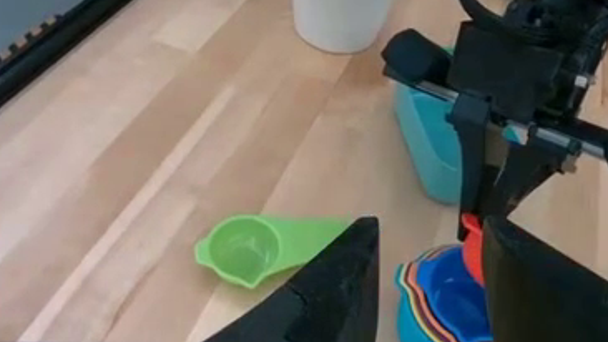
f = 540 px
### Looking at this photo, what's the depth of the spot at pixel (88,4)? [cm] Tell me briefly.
Looking through the camera, the spot at pixel (88,4) is about 56.9 centimeters away.

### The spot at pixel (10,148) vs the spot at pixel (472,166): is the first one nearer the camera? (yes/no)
no

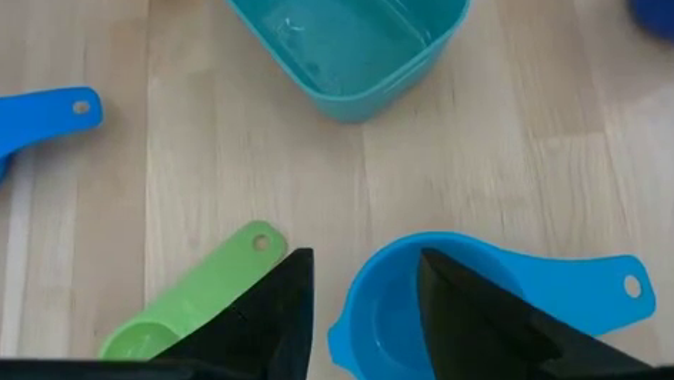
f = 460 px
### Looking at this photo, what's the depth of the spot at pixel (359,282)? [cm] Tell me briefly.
Looking through the camera, the spot at pixel (359,282) is about 21.6 centimeters away.

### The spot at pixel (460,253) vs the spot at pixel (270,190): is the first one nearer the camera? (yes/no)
yes

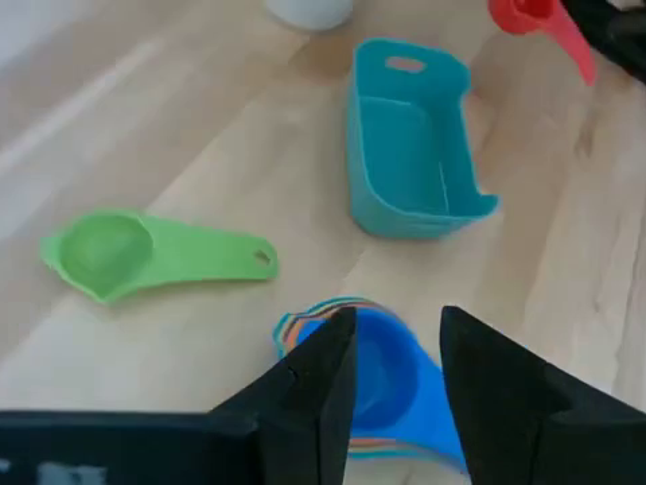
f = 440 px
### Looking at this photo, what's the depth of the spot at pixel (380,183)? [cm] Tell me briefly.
Looking through the camera, the spot at pixel (380,183) is about 36.6 centimeters away.

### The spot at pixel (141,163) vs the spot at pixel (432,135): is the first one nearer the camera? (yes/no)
yes

